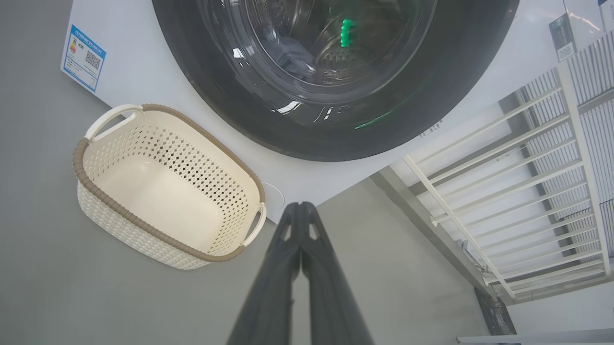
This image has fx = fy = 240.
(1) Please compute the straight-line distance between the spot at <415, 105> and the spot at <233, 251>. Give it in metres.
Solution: About 0.366 metres, straight-line.
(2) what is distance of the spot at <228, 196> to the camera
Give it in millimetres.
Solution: Roughly 523 millimetres.
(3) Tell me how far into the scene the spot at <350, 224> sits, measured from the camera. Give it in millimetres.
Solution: Roughly 971 millimetres.
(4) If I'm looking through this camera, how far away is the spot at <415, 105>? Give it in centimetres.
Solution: Approximately 35.0 centimetres.
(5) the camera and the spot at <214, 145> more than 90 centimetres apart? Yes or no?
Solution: No
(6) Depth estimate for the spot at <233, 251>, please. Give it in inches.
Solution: About 14.9 inches.
